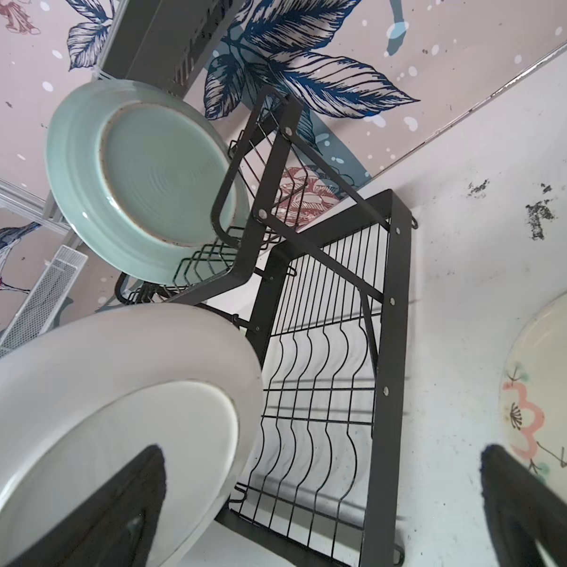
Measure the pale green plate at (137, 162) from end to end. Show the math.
Actual size ≈ 17.1 cm
Edge pixels: (77, 233), (196, 111)
Size in the image = √((196 - 77)² + (233 - 111)²) = 170 px
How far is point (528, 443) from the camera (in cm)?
25.7
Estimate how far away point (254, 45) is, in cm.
48.2
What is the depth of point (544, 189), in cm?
35.3
